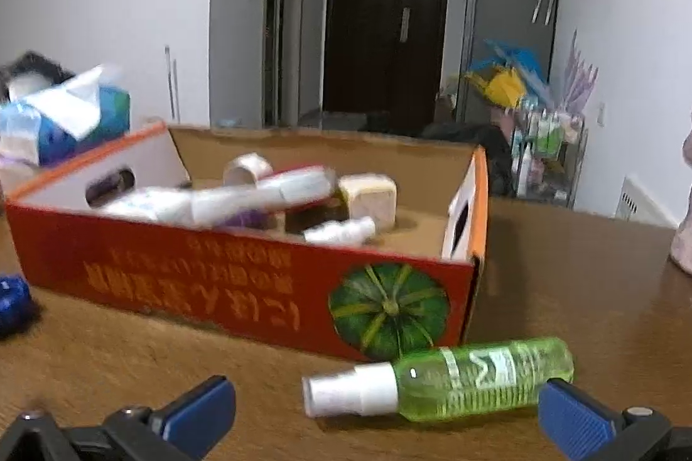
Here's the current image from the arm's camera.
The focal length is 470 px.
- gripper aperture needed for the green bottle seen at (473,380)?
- Around 3 centimetres across.
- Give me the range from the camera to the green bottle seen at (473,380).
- Its depth is about 21 centimetres.
